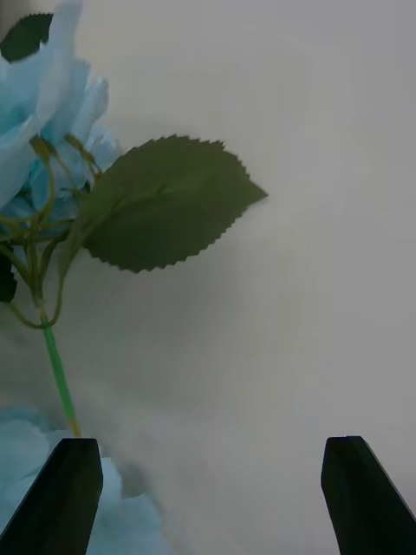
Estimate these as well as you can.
Find the distance between point [158, 240] and the green stem at pixel [55, 369]. Reply in plain English. Around 8.7cm, point to point.
Point to a broad leaf, then give the depth in centimetres. [165, 203], 17.9cm
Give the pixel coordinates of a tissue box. No tissue box in view, so I can't say.
Determine the distance from point [131, 47] to point [52, 283]. Reply in plain English. Around 14.5cm.
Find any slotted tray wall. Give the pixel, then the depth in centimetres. I can't find the slotted tray wall in this picture.
Is point [129, 87] out past 10cm from the camera? (Y/N) Y
